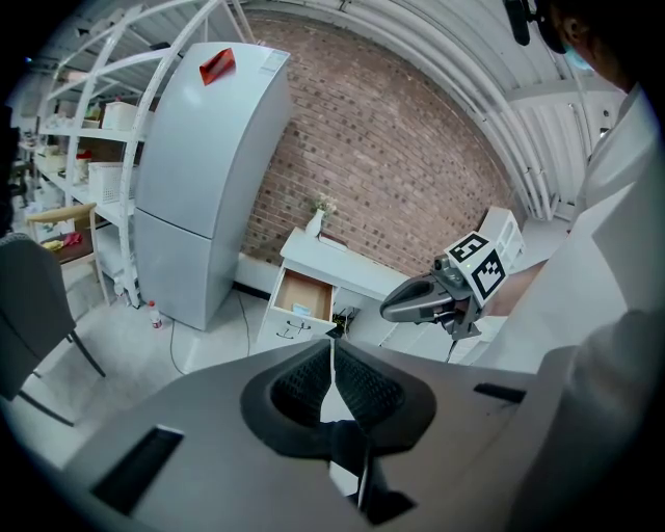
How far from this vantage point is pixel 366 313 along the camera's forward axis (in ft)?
5.335

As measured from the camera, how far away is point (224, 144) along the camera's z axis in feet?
1.634

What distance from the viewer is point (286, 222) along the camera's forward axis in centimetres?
139.4

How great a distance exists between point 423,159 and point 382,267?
1246mm

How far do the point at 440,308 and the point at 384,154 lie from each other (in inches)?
62.19

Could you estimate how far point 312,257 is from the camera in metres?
0.990

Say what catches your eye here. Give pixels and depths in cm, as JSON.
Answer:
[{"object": "drawer", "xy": [304, 293], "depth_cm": 100.0}]

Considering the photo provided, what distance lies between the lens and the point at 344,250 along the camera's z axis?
139.9 cm

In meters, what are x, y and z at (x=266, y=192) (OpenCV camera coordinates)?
(-0.613, -0.637, 1.250)

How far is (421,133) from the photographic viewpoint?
121.5 centimetres

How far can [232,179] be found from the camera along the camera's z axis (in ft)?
2.103

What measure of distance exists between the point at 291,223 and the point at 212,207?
823mm

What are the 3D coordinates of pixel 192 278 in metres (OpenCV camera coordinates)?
(-0.861, 0.087, 0.750)

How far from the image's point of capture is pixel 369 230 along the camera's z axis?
1.576m

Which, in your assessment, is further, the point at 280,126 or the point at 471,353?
the point at 471,353

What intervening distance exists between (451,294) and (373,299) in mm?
1475

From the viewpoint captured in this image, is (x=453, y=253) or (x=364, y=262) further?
(x=364, y=262)

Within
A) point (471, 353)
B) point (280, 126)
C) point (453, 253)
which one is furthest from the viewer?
point (471, 353)
